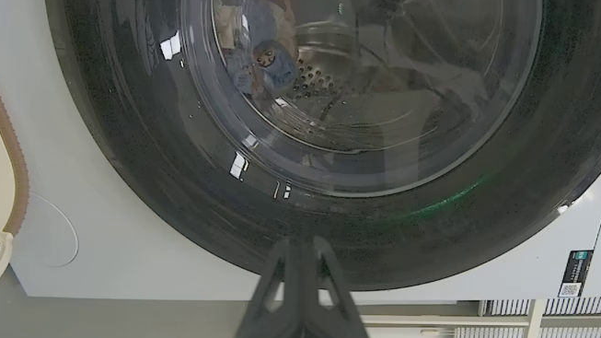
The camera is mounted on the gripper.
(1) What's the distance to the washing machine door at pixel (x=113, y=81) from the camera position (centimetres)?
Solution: 35.8 centimetres, roughly.
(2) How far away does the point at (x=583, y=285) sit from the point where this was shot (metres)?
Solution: I'd say 0.427 metres.
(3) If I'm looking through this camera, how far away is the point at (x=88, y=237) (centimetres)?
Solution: 49.0 centimetres or so.
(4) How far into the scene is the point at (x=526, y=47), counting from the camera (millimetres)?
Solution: The depth is 341 millimetres.
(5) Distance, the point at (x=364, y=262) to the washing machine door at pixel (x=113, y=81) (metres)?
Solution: Around 0.261 metres, point to point.
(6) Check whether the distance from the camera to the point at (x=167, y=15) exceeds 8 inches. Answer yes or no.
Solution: yes
